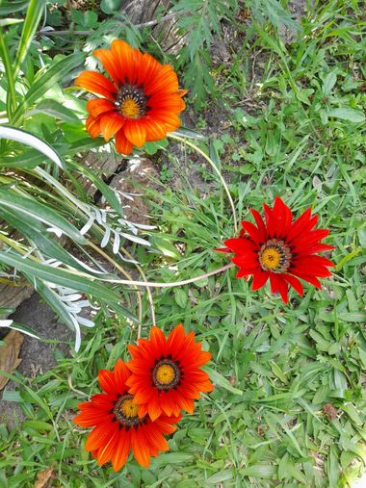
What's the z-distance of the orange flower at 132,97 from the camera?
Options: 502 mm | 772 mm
502 mm

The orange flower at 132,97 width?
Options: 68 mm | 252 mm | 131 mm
68 mm

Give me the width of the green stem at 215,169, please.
3 mm.

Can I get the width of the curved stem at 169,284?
3 mm.

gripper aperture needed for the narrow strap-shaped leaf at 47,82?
11 mm.

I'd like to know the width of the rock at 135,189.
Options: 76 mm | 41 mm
41 mm

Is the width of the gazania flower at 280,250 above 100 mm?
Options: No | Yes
No

